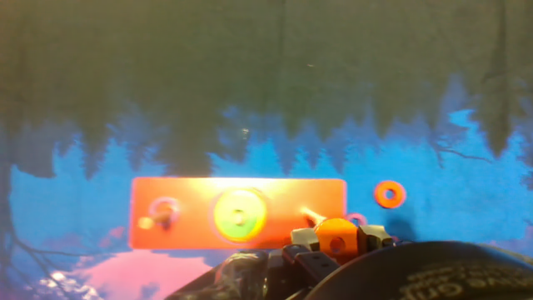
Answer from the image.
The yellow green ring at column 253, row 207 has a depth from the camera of 29 cm.
